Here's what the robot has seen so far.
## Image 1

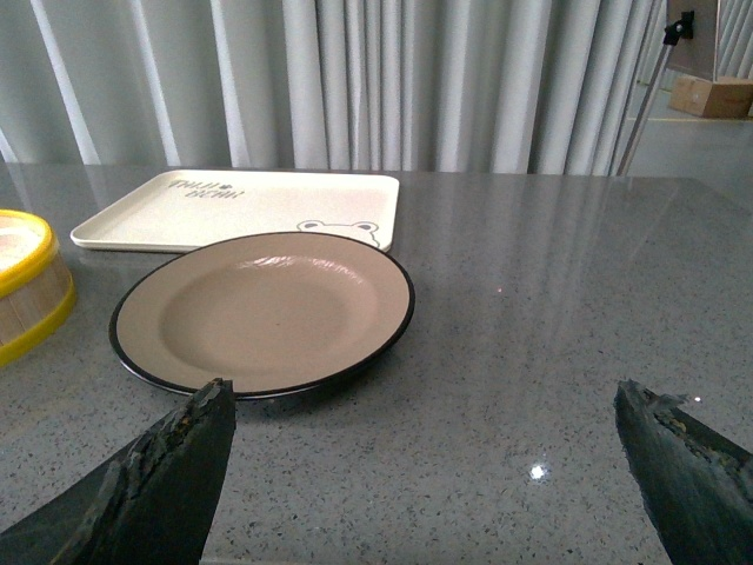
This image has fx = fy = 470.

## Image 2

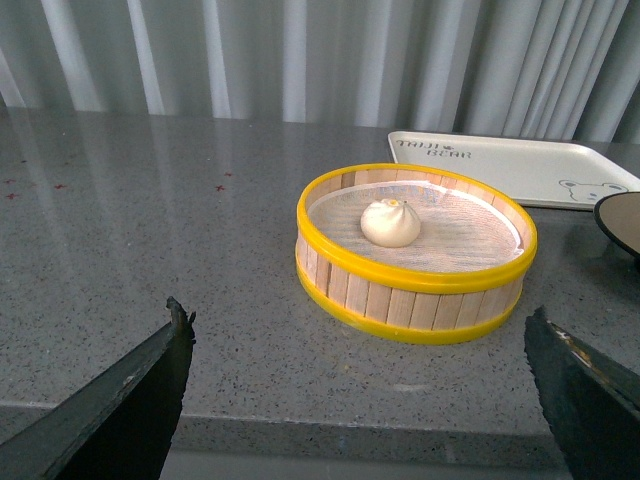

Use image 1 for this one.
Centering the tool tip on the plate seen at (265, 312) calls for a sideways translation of 10.1 centimetres to the left.
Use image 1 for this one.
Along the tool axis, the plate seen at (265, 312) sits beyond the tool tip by 24.7 centimetres.
